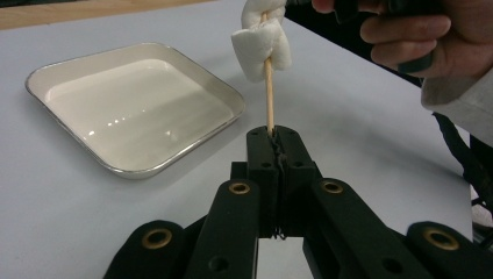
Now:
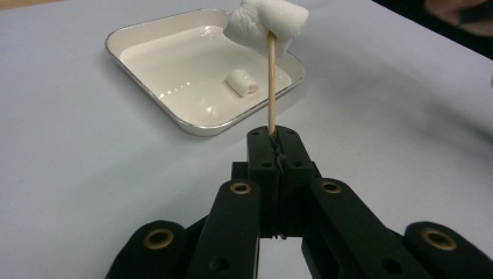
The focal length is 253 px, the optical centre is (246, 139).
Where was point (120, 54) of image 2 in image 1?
[45, 92]
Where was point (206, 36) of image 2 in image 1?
[146, 70]
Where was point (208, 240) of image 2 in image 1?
on the gripper
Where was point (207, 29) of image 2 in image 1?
[148, 63]
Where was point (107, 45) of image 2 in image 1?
[28, 85]
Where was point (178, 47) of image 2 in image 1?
[114, 82]
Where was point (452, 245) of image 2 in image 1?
on the gripper
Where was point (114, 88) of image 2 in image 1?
[35, 132]
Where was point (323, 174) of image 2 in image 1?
hidden
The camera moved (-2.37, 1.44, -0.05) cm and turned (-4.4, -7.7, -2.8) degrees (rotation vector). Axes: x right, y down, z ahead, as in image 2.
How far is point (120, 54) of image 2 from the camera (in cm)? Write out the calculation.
Match in image 1: (45, 92)
Lens distortion: small
Without the rotation = (45, 92) rotated by (4.4, 7.7, 2.8) degrees = (95, 68)
Shift in x = 95 - 120 = -25 px
Pixels from centre = 95 - 246 = -151 px
Depth = (focal length * move right - pixels from centre * move ahead) / shift = (253 * (-2.37) - (-151) * (-0.05)) / (-25) = (-599.61 - 7.55) / (-25) = -607.16 / (-25) = 24.3 cm
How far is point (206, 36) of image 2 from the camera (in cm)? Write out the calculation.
Match in image 1: (146, 70)
Lens distortion: small
Without the rotation = (146, 70) rotated by (4.4, 7.7, 2.8) degrees = (185, 48)
Shift in x = 185 - 206 = -21 px
Pixels from centre = 185 - 246 = -61 px
Depth = (focal length * move right - pixels from centre * move ahead) / shift = (253 * (-2.37) - (-61) * (-0.05)) / (-21) = (-599.61 - 3.05) / (-21) = -602.66 / (-21) = 28.7 cm
